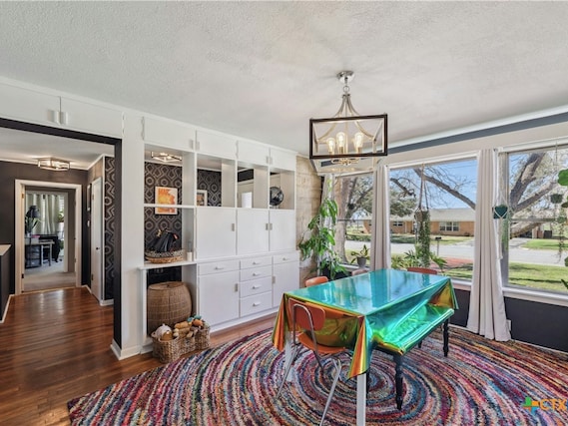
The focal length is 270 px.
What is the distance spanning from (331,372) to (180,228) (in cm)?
365

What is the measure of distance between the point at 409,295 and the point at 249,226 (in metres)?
2.31

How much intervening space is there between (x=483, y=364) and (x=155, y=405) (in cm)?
293

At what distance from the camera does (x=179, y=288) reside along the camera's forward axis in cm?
315

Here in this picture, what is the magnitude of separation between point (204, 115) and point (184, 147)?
1.66 ft

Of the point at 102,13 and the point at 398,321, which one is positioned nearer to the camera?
the point at 102,13

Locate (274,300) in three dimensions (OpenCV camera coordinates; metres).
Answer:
(-0.15, 1.32, 4.12)

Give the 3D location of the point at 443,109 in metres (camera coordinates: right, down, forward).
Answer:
(1.64, -1.07, 2.79)

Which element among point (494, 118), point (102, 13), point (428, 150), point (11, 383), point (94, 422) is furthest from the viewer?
point (428, 150)

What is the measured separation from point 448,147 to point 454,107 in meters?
0.95

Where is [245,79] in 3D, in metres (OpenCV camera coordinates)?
(-0.31, -1.08, 2.21)

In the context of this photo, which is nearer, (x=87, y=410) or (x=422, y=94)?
(x=87, y=410)

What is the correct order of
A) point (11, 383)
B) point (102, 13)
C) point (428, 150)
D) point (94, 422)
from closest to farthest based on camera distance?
point (102, 13) < point (94, 422) < point (11, 383) < point (428, 150)

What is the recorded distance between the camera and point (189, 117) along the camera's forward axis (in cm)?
308

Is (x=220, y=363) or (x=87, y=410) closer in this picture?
(x=87, y=410)

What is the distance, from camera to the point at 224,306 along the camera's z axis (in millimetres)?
3525

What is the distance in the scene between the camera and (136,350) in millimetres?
2849

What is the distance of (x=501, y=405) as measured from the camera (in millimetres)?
2041

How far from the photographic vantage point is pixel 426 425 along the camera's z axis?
1.85 m

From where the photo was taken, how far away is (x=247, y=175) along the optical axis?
549 cm

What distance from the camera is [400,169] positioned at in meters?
4.19

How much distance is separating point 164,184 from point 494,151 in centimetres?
492

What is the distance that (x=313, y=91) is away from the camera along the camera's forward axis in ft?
7.85
